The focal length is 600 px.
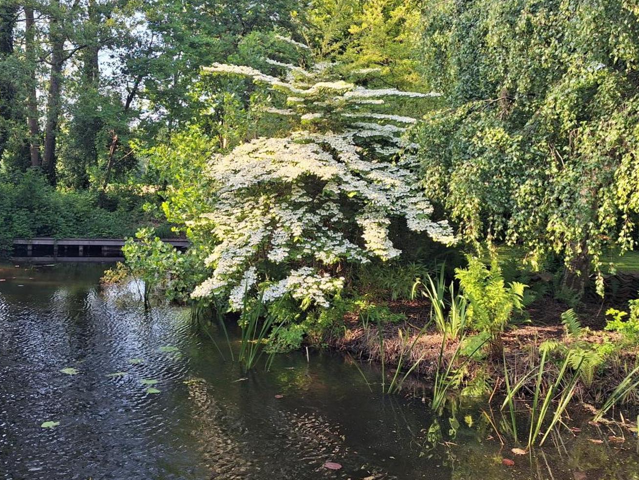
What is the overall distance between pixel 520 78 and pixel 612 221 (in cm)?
176

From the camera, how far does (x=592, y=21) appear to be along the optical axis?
18.5 feet

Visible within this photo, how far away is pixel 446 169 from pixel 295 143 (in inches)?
73.8

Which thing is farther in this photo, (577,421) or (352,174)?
(352,174)

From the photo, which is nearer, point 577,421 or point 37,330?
point 577,421

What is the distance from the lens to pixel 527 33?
6531 mm

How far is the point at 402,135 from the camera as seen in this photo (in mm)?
7731

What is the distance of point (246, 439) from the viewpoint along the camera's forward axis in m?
5.36

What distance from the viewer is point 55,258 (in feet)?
52.2

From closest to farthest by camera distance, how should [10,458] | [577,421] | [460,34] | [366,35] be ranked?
[10,458] → [577,421] → [460,34] → [366,35]

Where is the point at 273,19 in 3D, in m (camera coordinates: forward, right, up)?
(19.12, -1.49, 7.24)

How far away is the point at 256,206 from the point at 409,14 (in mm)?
6000

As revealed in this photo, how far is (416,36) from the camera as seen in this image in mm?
8777

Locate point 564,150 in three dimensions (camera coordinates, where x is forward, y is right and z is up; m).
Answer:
(6.50, 2.53, 0.95)

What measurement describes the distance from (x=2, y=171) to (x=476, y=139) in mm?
15681

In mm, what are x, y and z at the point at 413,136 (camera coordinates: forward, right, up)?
(7502, 1147, 1284)

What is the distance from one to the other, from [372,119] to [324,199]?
1.44m

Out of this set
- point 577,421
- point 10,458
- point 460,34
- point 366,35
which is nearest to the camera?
point 10,458

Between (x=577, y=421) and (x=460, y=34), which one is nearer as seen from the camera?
(x=577, y=421)

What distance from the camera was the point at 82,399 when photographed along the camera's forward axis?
19.6ft

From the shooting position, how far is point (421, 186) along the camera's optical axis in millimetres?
7571

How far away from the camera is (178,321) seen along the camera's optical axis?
9360 mm

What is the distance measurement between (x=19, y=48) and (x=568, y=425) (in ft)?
60.1
